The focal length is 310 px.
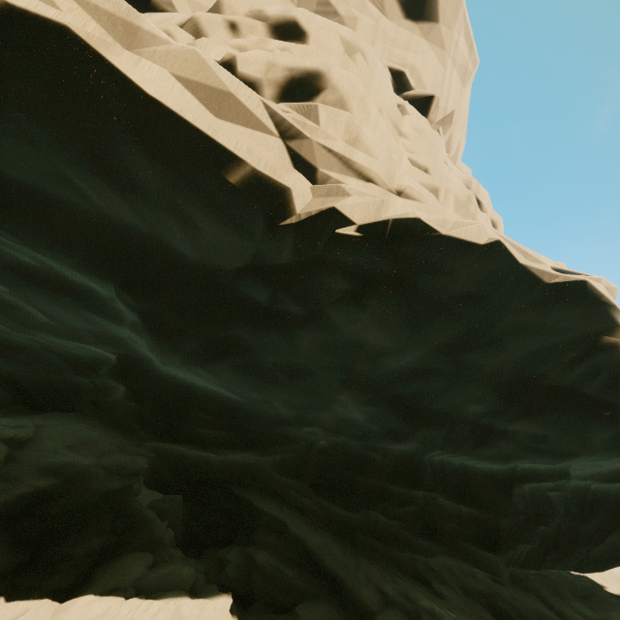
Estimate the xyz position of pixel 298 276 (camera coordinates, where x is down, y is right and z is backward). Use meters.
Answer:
(-0.53, -0.18, -4.90)

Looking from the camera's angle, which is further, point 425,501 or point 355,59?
point 425,501

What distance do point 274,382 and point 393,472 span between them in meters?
4.61

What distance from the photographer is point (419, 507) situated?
950 cm

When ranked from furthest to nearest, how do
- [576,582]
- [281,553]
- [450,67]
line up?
[450,67], [576,582], [281,553]

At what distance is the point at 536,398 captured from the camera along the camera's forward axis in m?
6.41

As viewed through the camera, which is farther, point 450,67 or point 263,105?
point 450,67

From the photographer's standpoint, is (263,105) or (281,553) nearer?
(263,105)

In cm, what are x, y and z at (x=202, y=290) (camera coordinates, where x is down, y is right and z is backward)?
(-34, -185, -536)

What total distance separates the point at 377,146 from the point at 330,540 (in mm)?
12437

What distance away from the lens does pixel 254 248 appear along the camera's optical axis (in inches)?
197

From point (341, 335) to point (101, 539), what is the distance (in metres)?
6.37

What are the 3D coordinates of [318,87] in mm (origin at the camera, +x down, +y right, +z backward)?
(-4090, 151, -5703)

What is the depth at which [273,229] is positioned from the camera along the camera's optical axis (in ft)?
15.1

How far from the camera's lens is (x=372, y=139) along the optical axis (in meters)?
5.57

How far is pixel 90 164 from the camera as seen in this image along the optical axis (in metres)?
3.99

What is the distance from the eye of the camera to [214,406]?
27.1ft

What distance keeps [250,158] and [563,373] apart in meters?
7.01

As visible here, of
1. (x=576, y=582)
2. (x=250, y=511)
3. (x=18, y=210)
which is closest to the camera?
(x=18, y=210)

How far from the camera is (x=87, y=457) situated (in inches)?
278

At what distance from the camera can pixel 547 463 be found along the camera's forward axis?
7988 mm

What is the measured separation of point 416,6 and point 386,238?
21.5 metres

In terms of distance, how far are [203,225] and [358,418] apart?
626 centimetres
